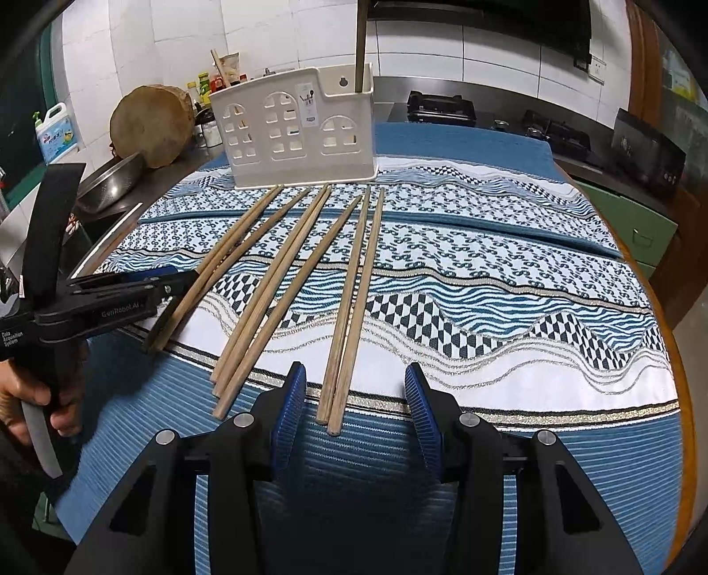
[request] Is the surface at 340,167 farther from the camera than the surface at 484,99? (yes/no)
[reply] no
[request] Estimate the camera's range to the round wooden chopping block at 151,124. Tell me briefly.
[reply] Looks like 52 centimetres.
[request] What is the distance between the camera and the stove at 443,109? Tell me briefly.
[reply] Its depth is about 63 centimetres.
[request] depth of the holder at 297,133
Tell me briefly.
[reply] I'd say 26 centimetres.
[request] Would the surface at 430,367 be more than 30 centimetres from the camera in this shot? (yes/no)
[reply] no
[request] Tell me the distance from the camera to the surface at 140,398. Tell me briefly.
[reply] It's 14 centimetres away.
